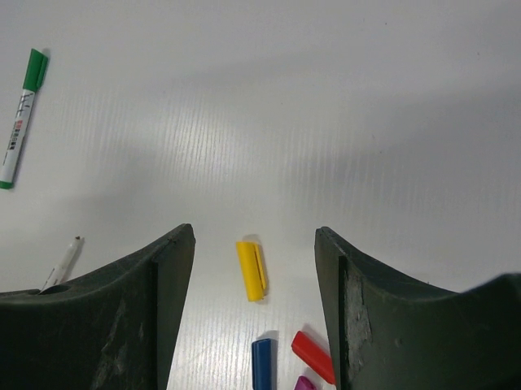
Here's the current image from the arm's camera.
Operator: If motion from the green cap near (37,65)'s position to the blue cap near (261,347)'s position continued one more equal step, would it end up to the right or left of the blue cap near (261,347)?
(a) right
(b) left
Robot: a
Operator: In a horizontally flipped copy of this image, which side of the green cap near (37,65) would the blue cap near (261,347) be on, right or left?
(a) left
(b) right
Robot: a
